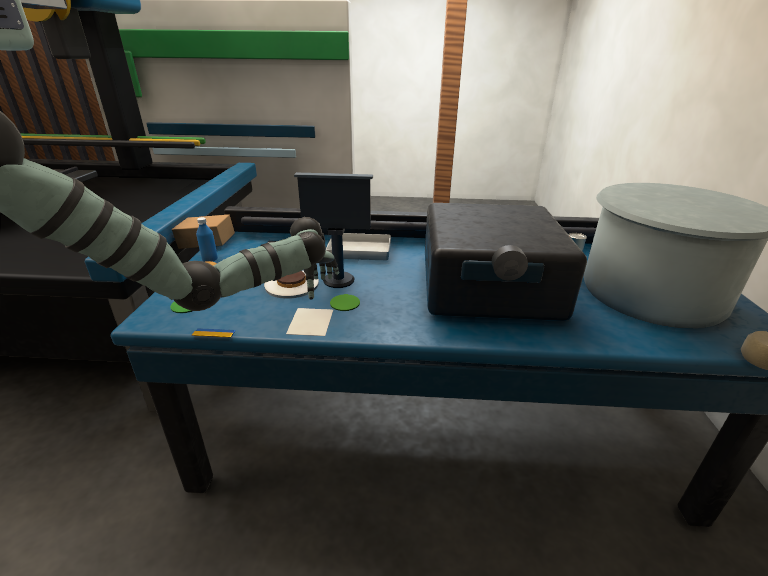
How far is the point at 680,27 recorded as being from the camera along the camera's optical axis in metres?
2.59

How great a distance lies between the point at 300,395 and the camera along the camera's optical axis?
2.33 m

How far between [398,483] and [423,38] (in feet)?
15.09

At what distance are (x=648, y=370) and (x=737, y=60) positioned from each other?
6.202 feet

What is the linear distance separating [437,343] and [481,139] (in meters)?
4.41

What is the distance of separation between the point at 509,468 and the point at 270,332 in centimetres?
129.9

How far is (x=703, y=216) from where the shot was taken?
1.35 m

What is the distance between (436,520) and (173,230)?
171.5cm

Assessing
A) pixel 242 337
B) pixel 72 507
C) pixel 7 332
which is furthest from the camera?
pixel 7 332

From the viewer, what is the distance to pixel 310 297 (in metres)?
1.15

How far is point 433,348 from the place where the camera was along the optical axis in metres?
1.32

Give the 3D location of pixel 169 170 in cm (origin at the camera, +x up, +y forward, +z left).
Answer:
(80.9, 288.5, 147.7)

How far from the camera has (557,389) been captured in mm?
1351

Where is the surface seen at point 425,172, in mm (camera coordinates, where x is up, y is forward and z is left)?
(1481, 5372, -532)

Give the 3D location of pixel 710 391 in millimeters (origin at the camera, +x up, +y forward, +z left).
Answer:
(-325, 1315, -1025)

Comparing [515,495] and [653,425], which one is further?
[653,425]

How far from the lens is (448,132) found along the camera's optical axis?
12.770 feet

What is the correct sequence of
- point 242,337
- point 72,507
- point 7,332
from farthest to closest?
point 7,332 > point 72,507 > point 242,337

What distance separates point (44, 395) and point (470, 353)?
239.6 cm

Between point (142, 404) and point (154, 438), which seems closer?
point (154, 438)

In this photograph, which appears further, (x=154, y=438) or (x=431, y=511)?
(x=154, y=438)

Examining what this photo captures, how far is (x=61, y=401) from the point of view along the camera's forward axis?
227.4cm

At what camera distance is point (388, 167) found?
17.621ft
